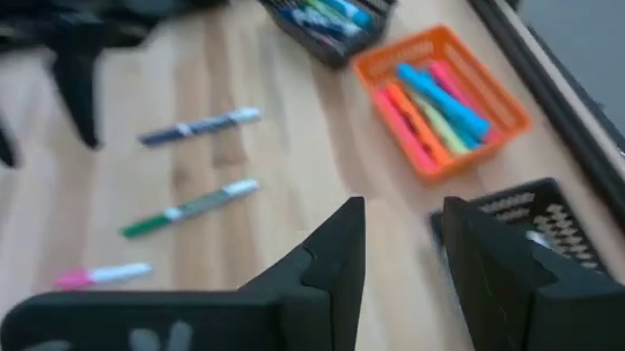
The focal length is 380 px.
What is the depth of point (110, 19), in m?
0.238
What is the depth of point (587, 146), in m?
0.360
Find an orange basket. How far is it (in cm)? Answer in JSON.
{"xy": [434, 44], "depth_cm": 41.1}
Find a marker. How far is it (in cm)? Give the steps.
Location: (242, 188)
Edges: (124, 235), (256, 183)
Size in pixels = √((256 − 124)² + (235 − 183)²) = 142 px
Actual size ≈ 13.7 cm
Depth = focal length × actual size / size in pixels = 380 × 13.7 / 142 = 36.7 cm
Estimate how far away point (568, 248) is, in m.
0.297
